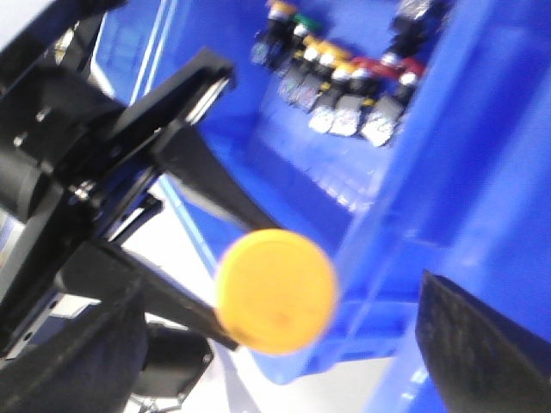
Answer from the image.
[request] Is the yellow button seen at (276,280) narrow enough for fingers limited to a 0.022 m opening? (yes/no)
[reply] no
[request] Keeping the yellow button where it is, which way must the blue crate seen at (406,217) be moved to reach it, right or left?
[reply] left
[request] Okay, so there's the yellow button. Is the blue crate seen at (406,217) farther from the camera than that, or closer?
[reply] farther
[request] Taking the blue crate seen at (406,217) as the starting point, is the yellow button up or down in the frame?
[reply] down
